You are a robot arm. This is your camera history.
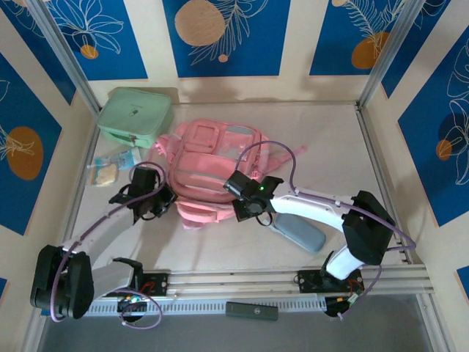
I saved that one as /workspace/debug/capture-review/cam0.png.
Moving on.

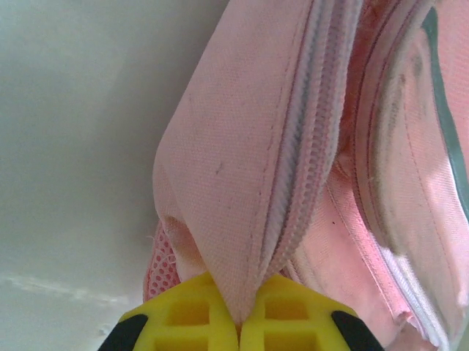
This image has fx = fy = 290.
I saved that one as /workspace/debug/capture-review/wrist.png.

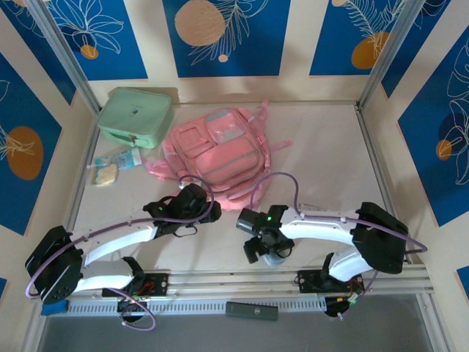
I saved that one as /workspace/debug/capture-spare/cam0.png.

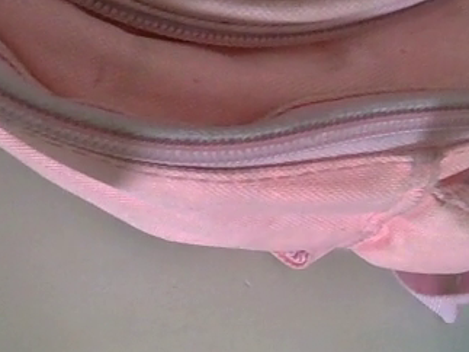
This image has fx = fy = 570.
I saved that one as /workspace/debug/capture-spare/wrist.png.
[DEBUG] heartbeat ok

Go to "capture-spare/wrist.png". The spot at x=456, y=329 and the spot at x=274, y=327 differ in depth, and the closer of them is the spot at x=274, y=327.
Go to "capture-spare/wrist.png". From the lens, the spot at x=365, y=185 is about 0.12 m away.
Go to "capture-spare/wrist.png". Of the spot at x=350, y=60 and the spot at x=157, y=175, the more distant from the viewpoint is the spot at x=350, y=60.
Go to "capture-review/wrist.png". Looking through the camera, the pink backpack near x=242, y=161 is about 0.07 m away.
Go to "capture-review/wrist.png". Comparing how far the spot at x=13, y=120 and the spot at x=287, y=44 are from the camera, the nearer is the spot at x=287, y=44.
